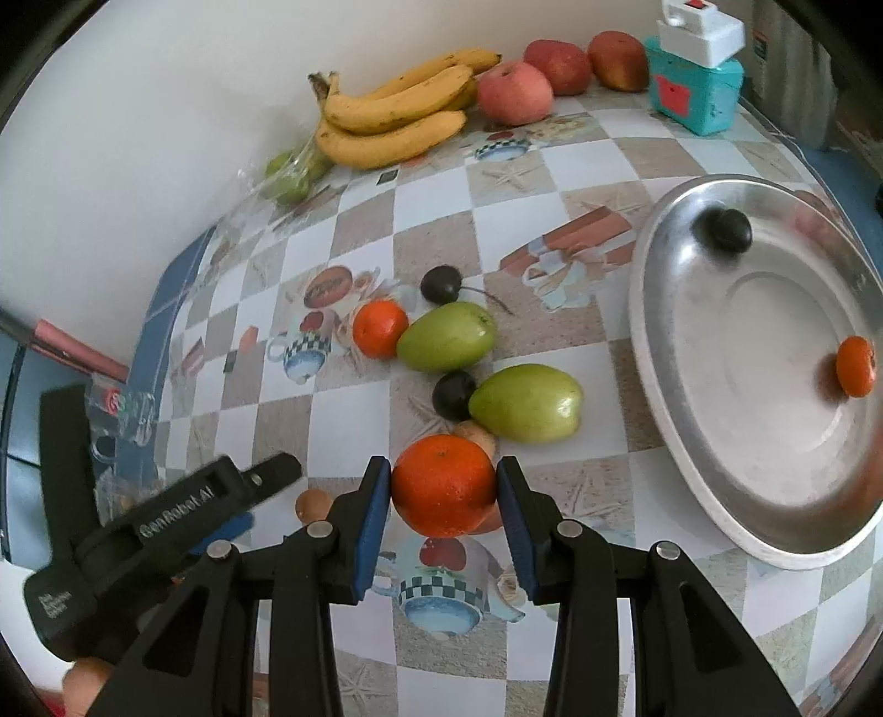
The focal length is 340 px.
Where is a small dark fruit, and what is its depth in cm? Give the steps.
Location: (452, 394)
Edges: (447, 420), (458, 370)
Size in the image = √((458 - 447)² + (420 - 370)²) = 51 px
Physical size ≈ 2.7 cm
Distance from the camera = focal length · physical size / size in the image = 340 · 2.7 / 51 = 18.0 cm
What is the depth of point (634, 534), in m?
0.133
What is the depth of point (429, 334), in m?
0.176
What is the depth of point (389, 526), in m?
0.182
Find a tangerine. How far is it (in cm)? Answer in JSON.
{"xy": [442, 486], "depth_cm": 10.5}
